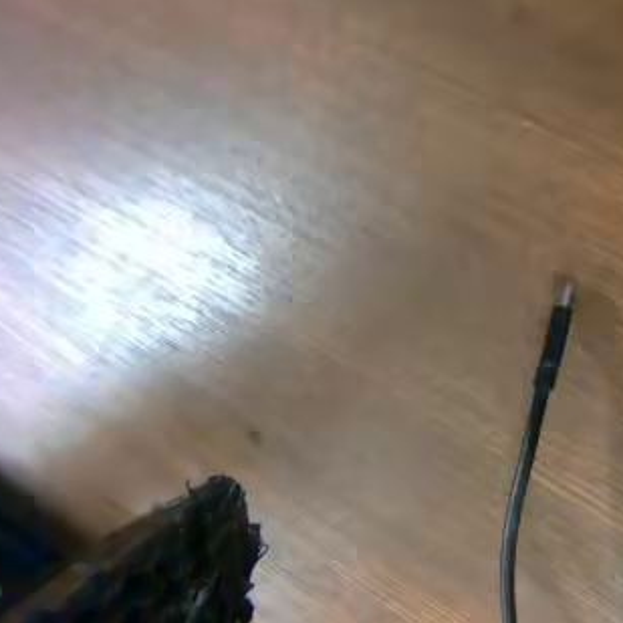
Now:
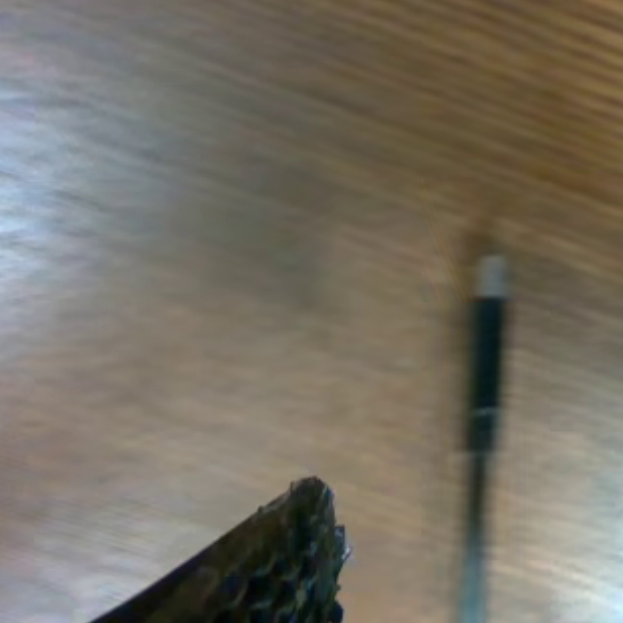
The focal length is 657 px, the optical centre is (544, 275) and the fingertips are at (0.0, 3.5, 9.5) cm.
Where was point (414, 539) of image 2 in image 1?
[500, 455]
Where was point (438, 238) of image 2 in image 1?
[540, 277]
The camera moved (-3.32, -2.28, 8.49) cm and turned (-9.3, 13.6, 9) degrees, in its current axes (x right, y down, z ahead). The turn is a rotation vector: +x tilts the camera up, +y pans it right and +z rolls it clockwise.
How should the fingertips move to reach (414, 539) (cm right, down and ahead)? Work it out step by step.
Same point in image 1: (500, 455)
Lens distortion: small
Without the rotation = (500, 455) rotated by (9.3, -13.6, -9) degrees = (363, 366)
Disparity in y = 366 − 539 = -173 px
Pixels from centre = 366 − 275 = 91 px
Depth = (focal length × move down − pixels from centre × move ahead) / disparity = (657 × (-2.28) − 91 × 8.49) / (-173) = (-1497.96 − 772.59) / (-173) = -2270.55 / (-173) = 13.1 cm
Right of the camera = (x − centre x) × depth / focal length = (414 − 544) × 13.1 / 657 = -2.6 cm
Down from the camera = (y − centre y) × depth / focal length = (539 − 275) × 13.1 / 657 = 5.3 cm
Offset = (right, down, depth) − fingertips = (-2.6, 5.3, 13.1) − (0.0, 3.5, 9.5) = (-2.6, 1.8, 3.6) cm
Between the fingers? no
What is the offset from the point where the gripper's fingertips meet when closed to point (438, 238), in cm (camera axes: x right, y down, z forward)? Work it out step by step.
Same point in image 1: (540, 277)
Lens distortion: small
Without the rotation = (540, 277) rotated by (9.3, -13.6, -9) degrees = (372, 181)
Disparity in x = 372 − 438 = -66 px
Pixels from centre = 372 − 544 = -172 px
Depth = (focal length × move right − pixels from centre × move ahead) / disparity = (657 × (-3.32) − (-172) × 8.49) / (-66) = (-2181.24 − (-1460.28)) / (-66) = -720.96 / (-66) = 10.9 cm
Right of the camera = (x − centre x) × depth / focal length = (438 − 544) × 10.9 / 657 = -1.8 cm
Down from the camera = (y − centre y) × depth / focal length = (238 − 275) × 10.9 / 657 = -0.6 cm
Offset = (right, down, depth) − fingertips = (-1.8, -0.6, 10.9) − (0.0, 3.5, 9.5) = (-1.8, -4.1, 1.4) cm
Between the fingers? no
